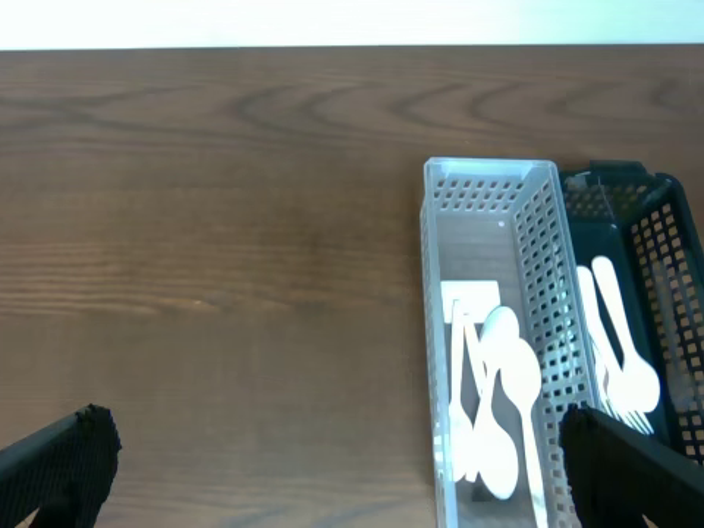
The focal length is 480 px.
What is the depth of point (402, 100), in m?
0.586
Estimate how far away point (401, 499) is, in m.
0.423
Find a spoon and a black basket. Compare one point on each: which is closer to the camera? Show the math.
Spoon: pixel (640, 373), depth ≈ 45.3 cm
Black basket: pixel (632, 226), depth ≈ 50.0 cm
Compare the depths: 45.3 < 50.0
Closer to the camera: spoon
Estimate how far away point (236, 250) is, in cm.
50.6
